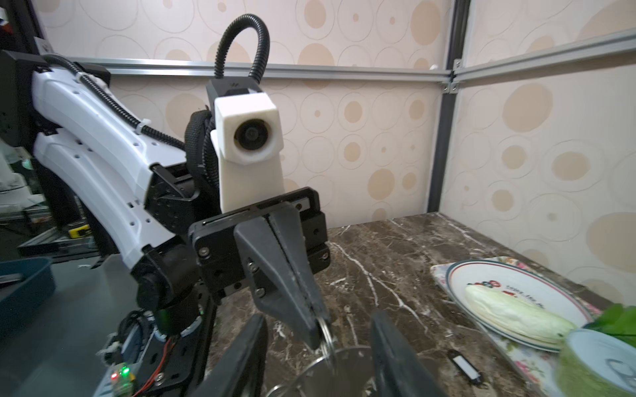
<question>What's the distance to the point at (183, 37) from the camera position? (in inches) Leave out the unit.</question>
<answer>20.3</answer>
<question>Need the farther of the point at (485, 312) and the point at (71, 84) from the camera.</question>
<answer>point at (485, 312)</answer>
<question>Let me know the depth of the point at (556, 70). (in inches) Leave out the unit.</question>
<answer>18.8</answer>
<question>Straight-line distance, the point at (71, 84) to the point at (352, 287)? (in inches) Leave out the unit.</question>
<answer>19.9</answer>
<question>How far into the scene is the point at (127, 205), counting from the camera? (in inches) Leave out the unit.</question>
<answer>11.3</answer>
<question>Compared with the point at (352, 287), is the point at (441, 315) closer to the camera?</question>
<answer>yes</answer>
